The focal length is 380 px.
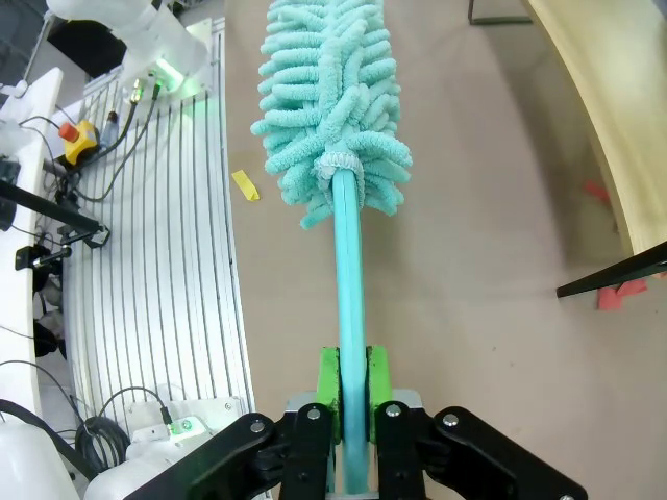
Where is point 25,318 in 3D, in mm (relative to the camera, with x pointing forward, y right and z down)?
(562, -608, 119)

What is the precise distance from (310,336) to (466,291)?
180 mm

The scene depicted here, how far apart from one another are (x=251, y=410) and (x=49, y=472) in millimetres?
344

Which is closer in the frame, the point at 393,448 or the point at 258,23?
the point at 393,448

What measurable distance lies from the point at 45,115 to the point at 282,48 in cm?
85.9

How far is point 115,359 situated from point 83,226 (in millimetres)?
265

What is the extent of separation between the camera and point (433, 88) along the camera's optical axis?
0.442m

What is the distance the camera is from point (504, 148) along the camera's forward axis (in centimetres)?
40.9

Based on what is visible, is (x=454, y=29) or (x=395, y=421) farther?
(x=454, y=29)

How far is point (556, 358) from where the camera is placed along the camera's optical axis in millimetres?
353

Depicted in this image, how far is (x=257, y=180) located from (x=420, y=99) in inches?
9.16

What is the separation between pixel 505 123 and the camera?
414 mm

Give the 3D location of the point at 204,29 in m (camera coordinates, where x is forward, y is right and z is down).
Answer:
(0.716, -0.292, -0.522)

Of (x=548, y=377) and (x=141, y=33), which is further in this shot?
(x=141, y=33)

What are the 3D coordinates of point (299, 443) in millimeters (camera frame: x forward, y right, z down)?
(93, -9, 50)

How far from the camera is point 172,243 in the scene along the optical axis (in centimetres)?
63.4

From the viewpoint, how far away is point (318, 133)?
15.1 centimetres

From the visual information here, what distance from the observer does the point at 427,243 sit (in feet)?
1.338

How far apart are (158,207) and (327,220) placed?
15.47 inches

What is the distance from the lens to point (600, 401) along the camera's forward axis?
330 mm

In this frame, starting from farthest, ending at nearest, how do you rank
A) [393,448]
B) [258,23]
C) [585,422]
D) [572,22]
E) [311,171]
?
1. [258,23]
2. [585,422]
3. [572,22]
4. [311,171]
5. [393,448]

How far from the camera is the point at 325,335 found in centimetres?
41.1

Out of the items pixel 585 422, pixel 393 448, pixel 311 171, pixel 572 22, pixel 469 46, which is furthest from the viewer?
pixel 469 46
